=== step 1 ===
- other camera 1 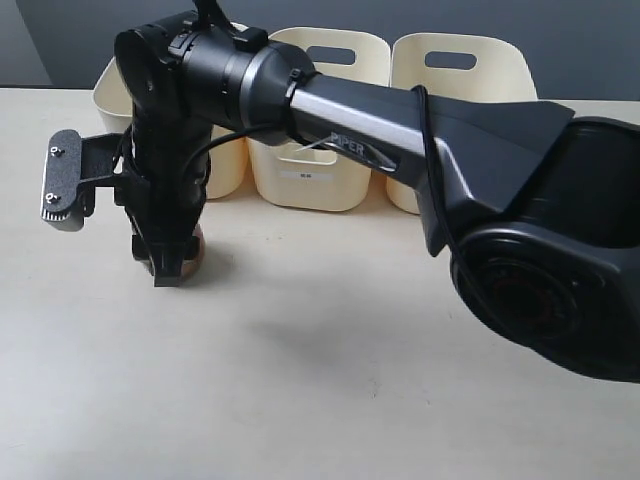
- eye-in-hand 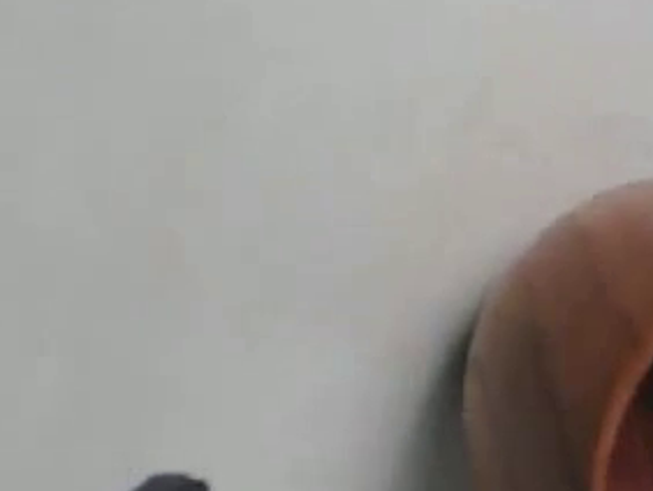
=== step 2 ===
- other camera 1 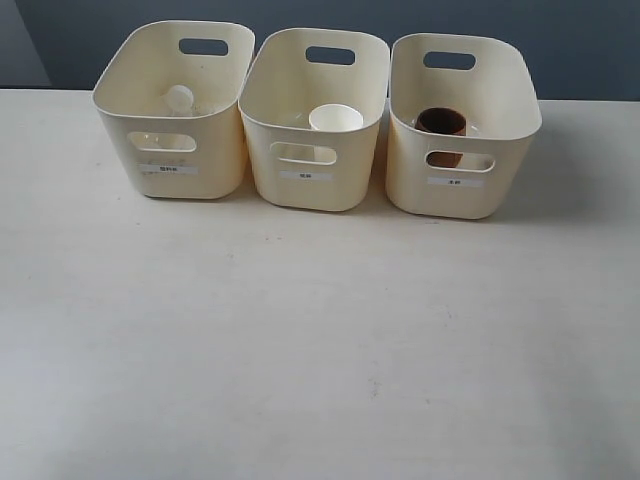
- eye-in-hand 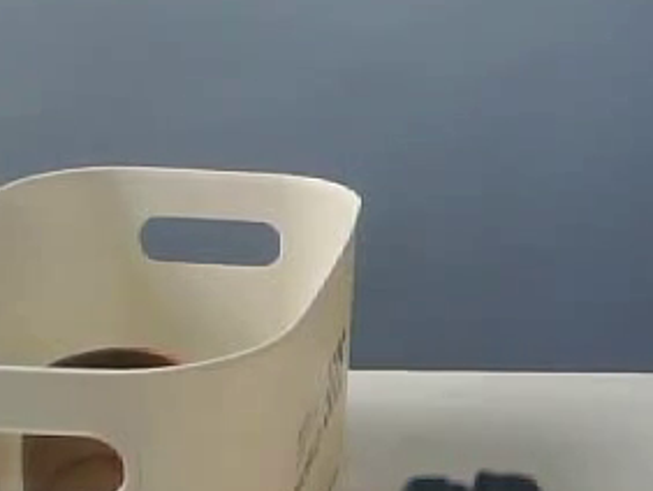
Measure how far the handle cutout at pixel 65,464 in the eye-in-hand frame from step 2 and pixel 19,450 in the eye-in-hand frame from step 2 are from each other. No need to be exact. Somewhere around 1 in.
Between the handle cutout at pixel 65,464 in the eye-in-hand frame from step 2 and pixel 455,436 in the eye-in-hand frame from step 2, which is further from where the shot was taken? Pixel 455,436 in the eye-in-hand frame from step 2.
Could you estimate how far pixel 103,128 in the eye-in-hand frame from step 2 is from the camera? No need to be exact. The camera is 39 in from pixel 103,128 in the eye-in-hand frame from step 2.
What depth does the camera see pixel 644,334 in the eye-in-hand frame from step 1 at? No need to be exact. That's 5 in.
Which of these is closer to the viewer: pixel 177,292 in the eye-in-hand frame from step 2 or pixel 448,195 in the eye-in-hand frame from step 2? It's pixel 177,292 in the eye-in-hand frame from step 2.
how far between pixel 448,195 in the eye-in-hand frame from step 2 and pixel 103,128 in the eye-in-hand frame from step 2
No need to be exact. 11 in
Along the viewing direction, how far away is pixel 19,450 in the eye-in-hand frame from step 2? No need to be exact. Somewhere near 21 in.
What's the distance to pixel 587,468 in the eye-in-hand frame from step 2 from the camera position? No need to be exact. Close to 23 in.
